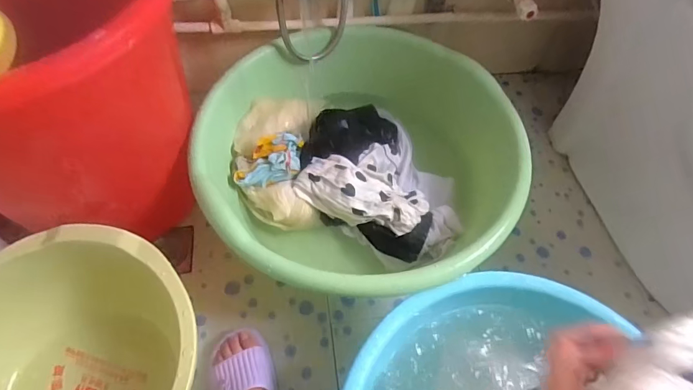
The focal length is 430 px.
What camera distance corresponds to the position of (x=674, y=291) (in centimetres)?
83.5

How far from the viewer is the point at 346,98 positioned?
0.941 m

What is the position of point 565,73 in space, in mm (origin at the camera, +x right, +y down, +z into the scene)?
(552, -306, 1072)

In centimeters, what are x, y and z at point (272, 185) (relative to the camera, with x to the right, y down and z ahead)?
(-14.1, -1.8, 80.6)

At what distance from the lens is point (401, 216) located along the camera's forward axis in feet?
2.528

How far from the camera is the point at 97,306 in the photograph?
0.753 meters

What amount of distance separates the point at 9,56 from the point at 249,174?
389 millimetres

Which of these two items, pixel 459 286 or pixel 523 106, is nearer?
pixel 459 286

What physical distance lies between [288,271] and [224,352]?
206 mm

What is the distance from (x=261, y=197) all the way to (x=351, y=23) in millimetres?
402

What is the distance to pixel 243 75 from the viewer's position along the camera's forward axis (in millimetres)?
827

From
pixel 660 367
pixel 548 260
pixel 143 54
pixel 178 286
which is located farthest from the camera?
pixel 548 260

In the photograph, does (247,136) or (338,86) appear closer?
(247,136)

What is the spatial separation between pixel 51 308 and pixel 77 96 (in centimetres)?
42.8

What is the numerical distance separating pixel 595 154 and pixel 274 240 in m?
0.707

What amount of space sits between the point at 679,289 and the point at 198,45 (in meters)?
1.108

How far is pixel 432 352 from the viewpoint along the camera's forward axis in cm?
61.4

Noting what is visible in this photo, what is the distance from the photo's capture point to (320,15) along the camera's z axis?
2.966 feet

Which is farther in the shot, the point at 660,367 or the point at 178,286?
the point at 178,286

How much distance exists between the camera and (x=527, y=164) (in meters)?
0.732

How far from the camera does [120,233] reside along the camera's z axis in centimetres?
63.9

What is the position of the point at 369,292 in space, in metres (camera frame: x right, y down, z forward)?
(0.033, 0.140, 0.612)

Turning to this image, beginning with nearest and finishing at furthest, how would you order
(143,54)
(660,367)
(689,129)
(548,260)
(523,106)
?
(660,367) → (143,54) → (689,129) → (548,260) → (523,106)
